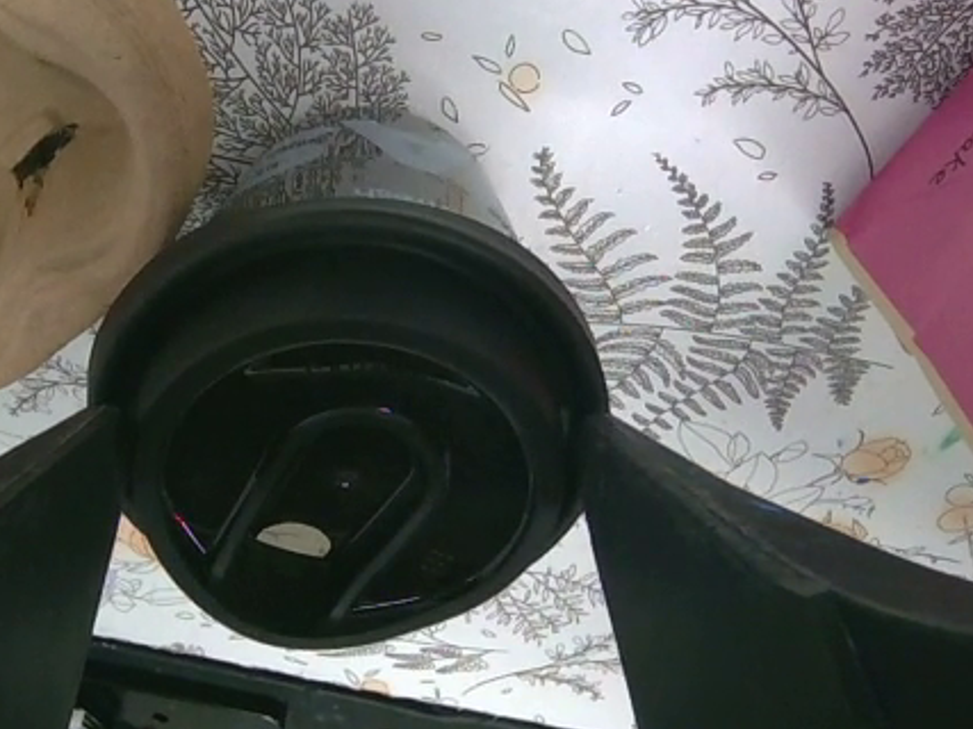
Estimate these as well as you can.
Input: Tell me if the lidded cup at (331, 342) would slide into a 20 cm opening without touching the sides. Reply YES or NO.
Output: YES
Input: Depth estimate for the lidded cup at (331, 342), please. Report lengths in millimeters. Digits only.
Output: 130
